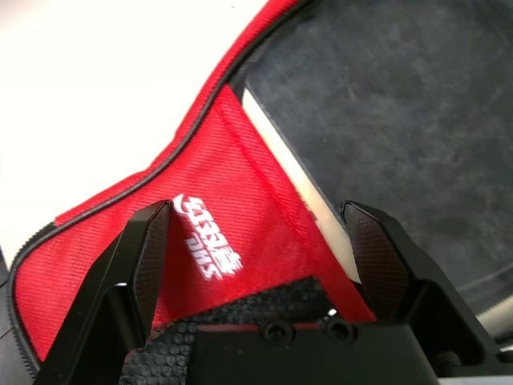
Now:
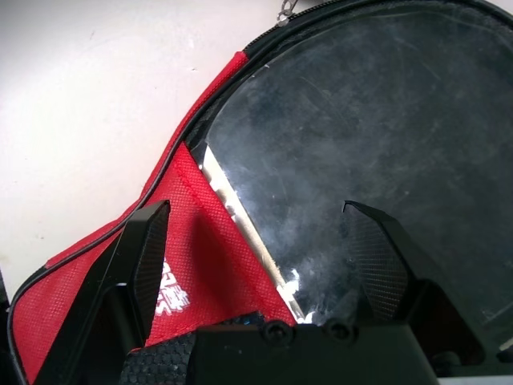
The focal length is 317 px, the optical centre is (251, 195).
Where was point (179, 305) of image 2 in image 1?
[230, 269]
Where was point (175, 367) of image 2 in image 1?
hidden
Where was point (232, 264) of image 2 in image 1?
[287, 224]
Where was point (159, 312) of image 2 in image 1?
[207, 276]
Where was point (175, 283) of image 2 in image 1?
[226, 244]
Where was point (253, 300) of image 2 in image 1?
[309, 264]
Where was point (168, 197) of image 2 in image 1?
[212, 149]
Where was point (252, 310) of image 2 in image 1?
[307, 274]
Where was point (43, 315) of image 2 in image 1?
[58, 280]
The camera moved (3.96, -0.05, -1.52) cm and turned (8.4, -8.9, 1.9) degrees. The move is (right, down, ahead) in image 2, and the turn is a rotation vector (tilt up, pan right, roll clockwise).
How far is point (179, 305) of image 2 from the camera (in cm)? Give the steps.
In image 1: (230, 269)
Lens distortion: small
Corrected for the turn = (230, 269) rotated by (-8.4, 8.9, -1.9) degrees = (283, 320)
Disparity in x = 283 - 179 = 104 px
Pixels from centre = 283 - 251 = 32 px
Depth = (focal length * move right - pixels from centre * move ahead) / disparity = (317 * 3.96 - 32 * (-1.52)) / 104 = (1255.32 - (-48.64)) / 104 = 1303.96 / 104 = 12.5 cm
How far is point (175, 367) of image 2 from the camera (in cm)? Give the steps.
In image 1: hidden, so can't triangulate
Estimated depth ≈ 12.6 cm
